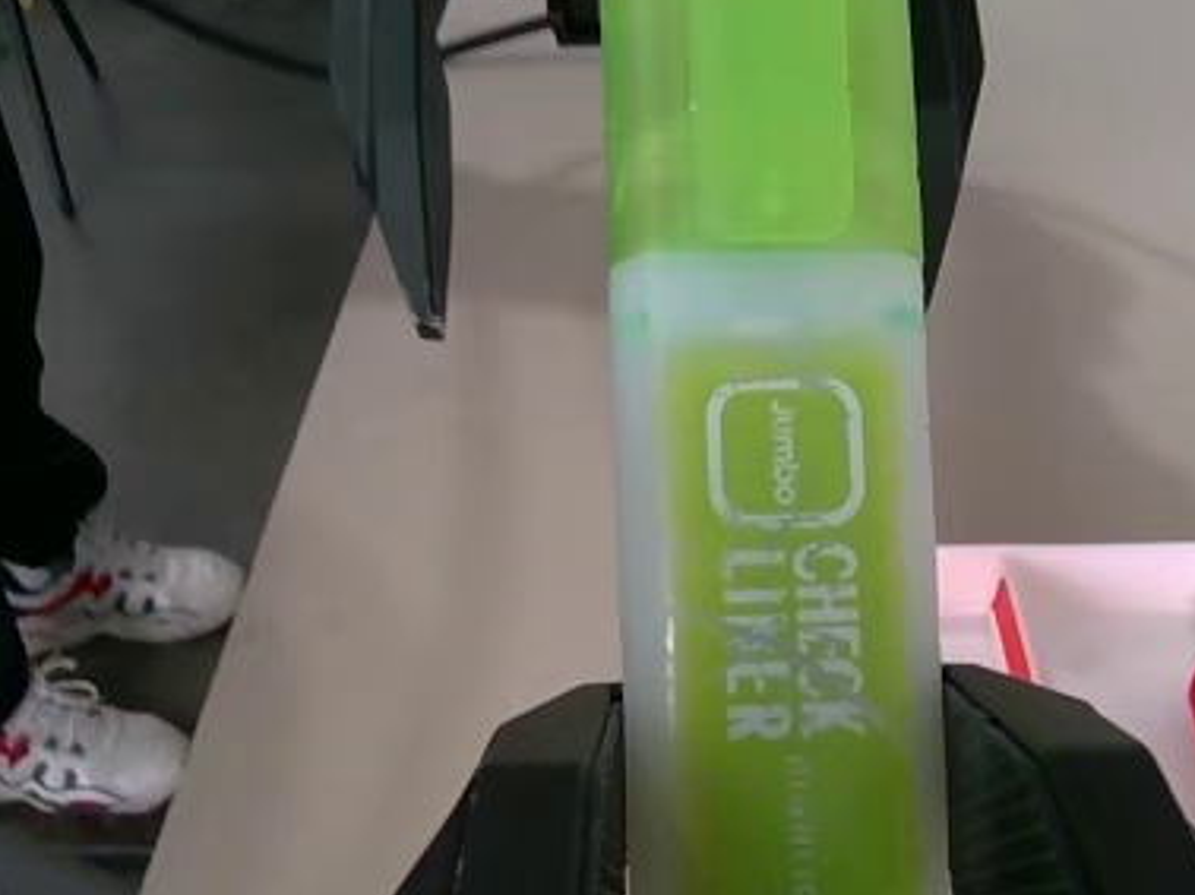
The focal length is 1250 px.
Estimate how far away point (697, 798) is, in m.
0.089
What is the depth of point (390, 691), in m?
0.221
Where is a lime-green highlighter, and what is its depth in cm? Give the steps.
Pixel: (772, 558)
Edges: (622, 579), (934, 569)
Apparent size = √((934 − 622)² + (579 − 569)²) = 312 px
True size ≈ 2.3 cm
Distance = focal length × true size ÷ apparent size = 1250 × 2.3 ÷ 312 = 9.2 cm
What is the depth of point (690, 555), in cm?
9.0
